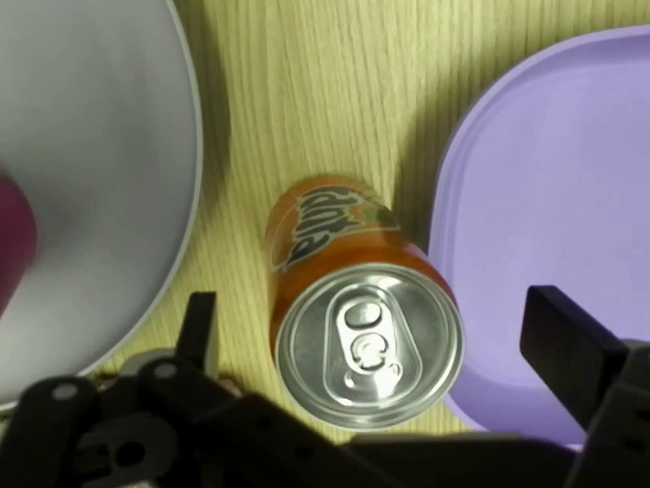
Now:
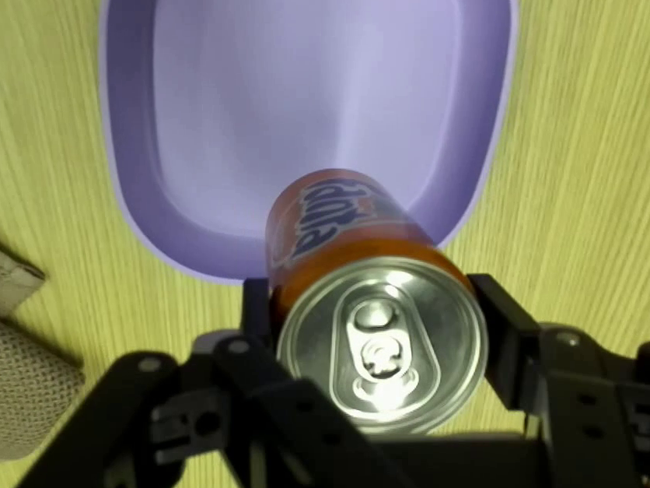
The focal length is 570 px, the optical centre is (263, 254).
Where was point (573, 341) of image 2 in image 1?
on the gripper
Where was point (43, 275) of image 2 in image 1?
hidden
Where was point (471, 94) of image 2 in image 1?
out of view
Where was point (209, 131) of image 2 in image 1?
[504, 281]
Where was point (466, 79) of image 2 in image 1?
out of view
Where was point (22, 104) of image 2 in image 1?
hidden
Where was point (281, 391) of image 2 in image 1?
on the gripper
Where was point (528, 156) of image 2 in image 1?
out of view
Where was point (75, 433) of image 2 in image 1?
on the gripper
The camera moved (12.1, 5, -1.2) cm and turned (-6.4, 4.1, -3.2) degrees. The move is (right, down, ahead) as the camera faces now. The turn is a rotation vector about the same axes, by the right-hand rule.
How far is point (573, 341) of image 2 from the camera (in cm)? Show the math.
In image 1: it moves with the camera, so can't triangulate
Estimated depth ≈ 12.2 cm
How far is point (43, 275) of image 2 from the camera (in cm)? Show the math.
In image 1: hidden, so can't triangulate
Estimated depth ≈ 32.0 cm
